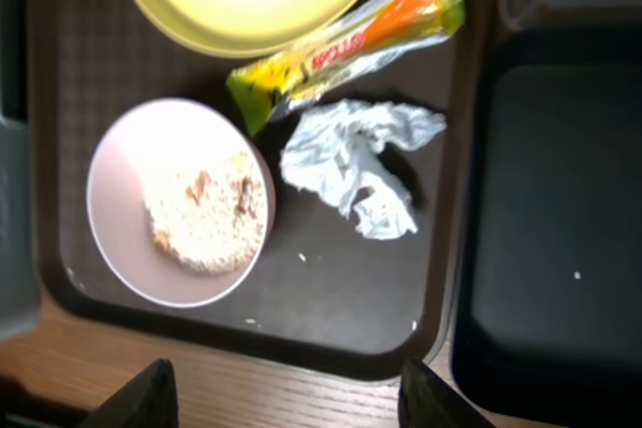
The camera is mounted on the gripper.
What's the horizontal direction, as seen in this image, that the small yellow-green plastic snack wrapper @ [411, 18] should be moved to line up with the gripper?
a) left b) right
a)
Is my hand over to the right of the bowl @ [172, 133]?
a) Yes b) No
a)
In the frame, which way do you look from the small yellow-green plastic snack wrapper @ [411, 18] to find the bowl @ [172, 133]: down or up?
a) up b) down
b)
